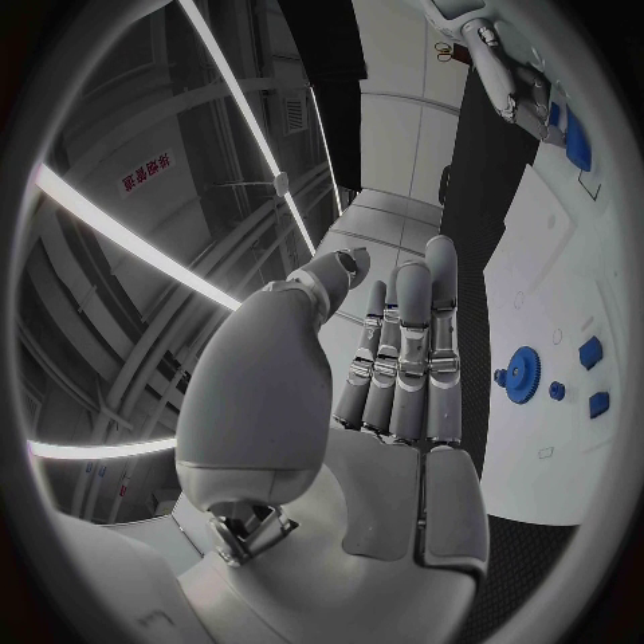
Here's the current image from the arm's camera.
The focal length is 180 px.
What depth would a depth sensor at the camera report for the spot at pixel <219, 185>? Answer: 6.3 feet
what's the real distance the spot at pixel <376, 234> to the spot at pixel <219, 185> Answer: 6.9 feet
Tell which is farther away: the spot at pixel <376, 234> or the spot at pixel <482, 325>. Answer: the spot at pixel <376, 234>
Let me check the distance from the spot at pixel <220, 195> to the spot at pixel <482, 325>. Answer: 9.8 feet
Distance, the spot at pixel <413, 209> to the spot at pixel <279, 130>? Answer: 8.3 feet
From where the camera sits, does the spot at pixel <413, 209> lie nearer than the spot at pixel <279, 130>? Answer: yes
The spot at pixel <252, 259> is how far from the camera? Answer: 8.3 feet
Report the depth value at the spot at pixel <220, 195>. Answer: 7.0 feet
